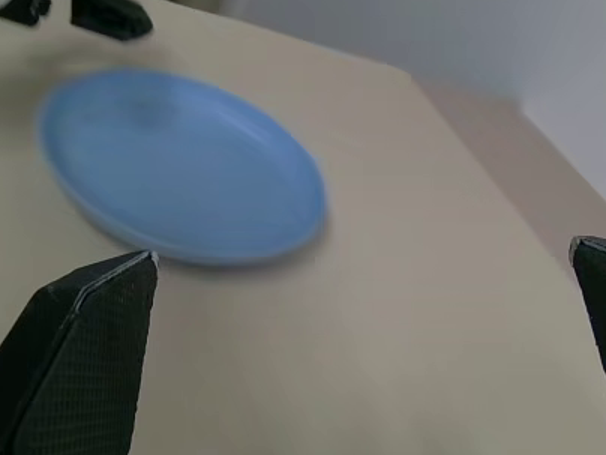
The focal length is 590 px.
> How far does the camera sit from point <551, 113>? In m, please. Roughly is fine. Tell me briefly.
Depth: 0.73 m.
> farther from camera: point <306, 192> or point <39, 418>? Answer in a sentence.
Point <306, 192> lies farther out.
> What's the distance from my viewpoint to point <2, 383>? In m, please. Roughly is fine. Answer in a sentence.
Point <2, 383> sits about 0.06 m away.
> Can you estimate how far point <39, 418> is from point <306, 192>? In m, please. Roughly is fine. Tell me briefly.
0.37 m
> Need depth of point <107, 198> from the camera. In m, please. Roughly is fine. Tell me briefly.
Maybe 0.35 m.
> Along the viewing direction, how far away is point <59, 397>? In m, please. Roughly is fine. Answer in a sentence.
I'd say 0.07 m.
> Between point <551, 113> and point <107, 198>, what's the distance? In m, please. Roughly is fine. Answer in a sentence.
The distance is about 0.59 m.
> Depth to point <48, 365>, please. In m, please. Roughly is fine. Answer in a sentence.
Point <48, 365> sits about 0.06 m away.
